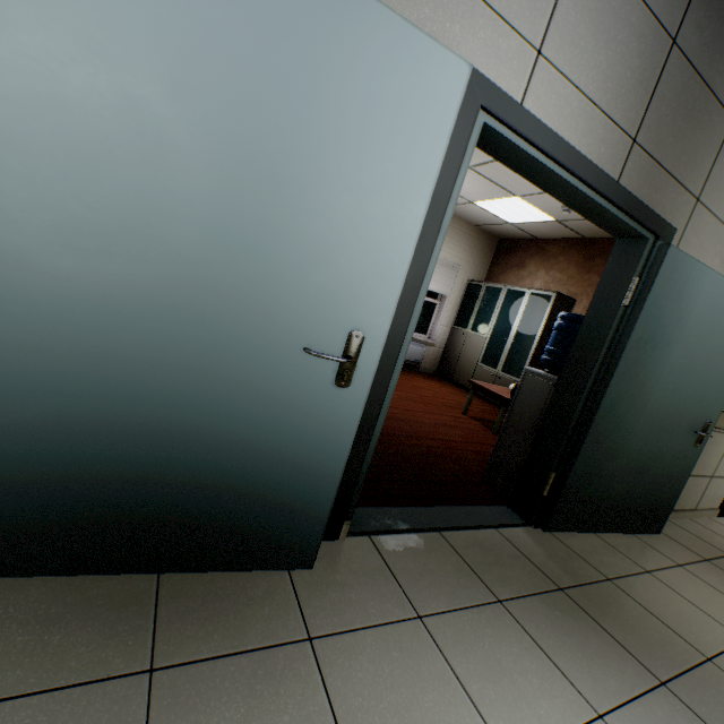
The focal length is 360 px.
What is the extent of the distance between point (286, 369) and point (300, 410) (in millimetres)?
169

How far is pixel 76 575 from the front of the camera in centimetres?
123

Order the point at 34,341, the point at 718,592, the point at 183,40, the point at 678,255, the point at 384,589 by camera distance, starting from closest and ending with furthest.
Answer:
the point at 183,40 → the point at 34,341 → the point at 384,589 → the point at 678,255 → the point at 718,592

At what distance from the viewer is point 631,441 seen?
2604 mm

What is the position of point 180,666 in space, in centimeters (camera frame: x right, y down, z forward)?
(-55, 92, 109)

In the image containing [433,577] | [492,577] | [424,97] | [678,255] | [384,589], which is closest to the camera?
[424,97]

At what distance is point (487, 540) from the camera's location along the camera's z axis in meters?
2.27

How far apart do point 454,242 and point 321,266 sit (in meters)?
6.98

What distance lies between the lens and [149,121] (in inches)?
38.3

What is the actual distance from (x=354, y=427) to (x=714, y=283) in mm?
2715

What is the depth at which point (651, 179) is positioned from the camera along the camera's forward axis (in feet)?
6.88

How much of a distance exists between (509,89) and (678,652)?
9.16 ft

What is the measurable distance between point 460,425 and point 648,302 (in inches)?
109

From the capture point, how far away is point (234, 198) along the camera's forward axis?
1.09 meters

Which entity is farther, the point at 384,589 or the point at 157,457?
the point at 384,589

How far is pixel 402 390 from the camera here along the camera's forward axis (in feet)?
18.5

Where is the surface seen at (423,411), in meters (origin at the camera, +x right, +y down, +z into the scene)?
(0.83, 0.66, 4.85)

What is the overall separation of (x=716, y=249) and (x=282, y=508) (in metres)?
3.39

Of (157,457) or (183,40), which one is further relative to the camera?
(157,457)

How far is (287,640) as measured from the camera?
1.27m

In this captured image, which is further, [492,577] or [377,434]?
[492,577]

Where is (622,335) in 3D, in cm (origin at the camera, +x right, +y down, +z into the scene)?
(168, -17, 233)

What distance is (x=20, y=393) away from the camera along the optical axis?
3.41ft
